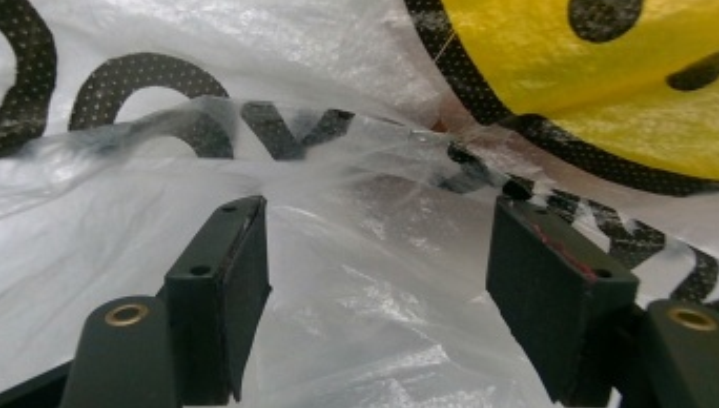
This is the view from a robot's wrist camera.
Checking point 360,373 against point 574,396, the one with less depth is point 574,396.
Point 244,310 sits 9.0 cm from the camera.
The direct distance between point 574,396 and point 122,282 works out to 14.1 cm.
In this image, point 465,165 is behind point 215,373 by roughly 9.7 cm.
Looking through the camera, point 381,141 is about 16.9 cm away.
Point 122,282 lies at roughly 15.5 cm from the camera.
